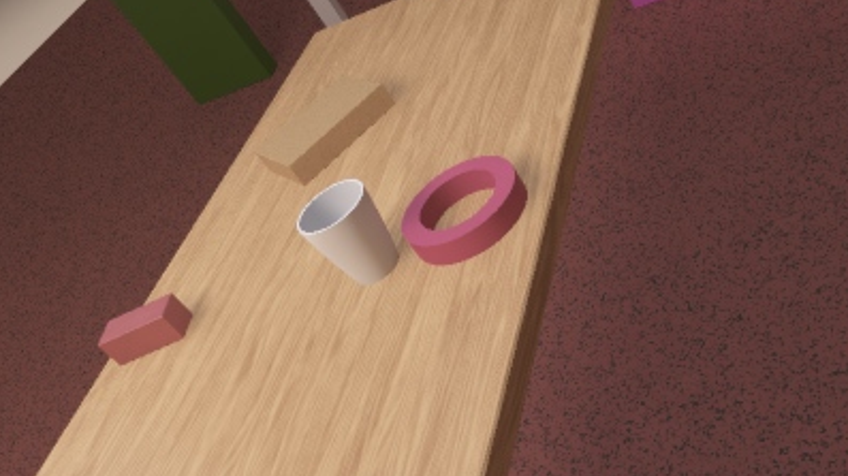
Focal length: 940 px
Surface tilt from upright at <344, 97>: 90 degrees
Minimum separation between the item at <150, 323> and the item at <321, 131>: 7 in
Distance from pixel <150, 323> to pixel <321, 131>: 11 in
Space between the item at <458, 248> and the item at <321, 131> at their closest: 9 in
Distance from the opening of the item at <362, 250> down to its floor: 3 in
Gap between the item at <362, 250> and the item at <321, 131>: 8 in
